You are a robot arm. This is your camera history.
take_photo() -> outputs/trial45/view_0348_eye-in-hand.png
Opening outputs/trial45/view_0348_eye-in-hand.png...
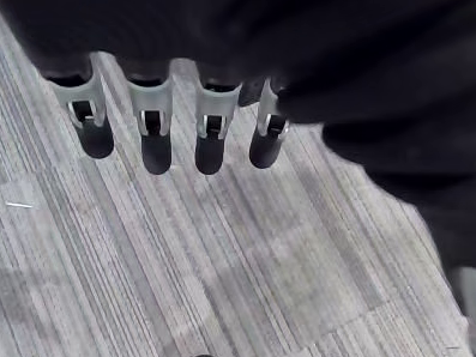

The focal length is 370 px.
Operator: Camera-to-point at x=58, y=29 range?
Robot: 4.5 inches
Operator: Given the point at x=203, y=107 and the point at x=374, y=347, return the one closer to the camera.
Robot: The point at x=203, y=107
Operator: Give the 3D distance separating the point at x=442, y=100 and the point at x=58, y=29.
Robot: 4.1 inches
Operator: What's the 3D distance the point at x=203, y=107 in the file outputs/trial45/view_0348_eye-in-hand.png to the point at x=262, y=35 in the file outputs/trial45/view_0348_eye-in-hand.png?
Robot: 3.6 inches
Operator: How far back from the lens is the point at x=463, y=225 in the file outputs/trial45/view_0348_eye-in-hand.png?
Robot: 3.1 inches
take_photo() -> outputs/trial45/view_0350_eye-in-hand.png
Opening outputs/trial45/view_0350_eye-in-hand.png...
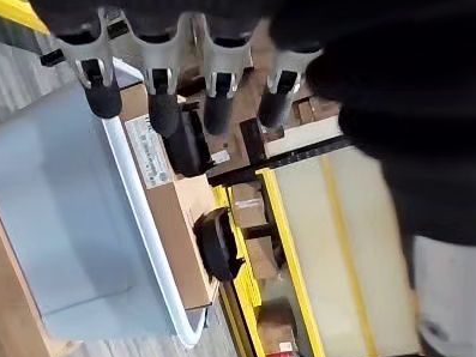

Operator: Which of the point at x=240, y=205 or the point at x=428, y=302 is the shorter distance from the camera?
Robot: The point at x=428, y=302
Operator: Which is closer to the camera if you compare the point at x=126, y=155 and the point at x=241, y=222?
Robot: The point at x=126, y=155
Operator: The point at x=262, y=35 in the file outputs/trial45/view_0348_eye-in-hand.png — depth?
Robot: 3.1 inches
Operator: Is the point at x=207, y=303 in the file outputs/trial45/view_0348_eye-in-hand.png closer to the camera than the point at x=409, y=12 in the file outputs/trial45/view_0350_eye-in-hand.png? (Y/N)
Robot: N
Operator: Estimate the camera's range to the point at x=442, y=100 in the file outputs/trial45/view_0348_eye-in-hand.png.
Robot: 2.7 inches
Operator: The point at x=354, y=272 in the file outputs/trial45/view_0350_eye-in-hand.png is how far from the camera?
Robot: 99.9 inches
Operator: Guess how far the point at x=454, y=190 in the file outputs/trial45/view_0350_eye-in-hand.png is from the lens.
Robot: 5.0 inches
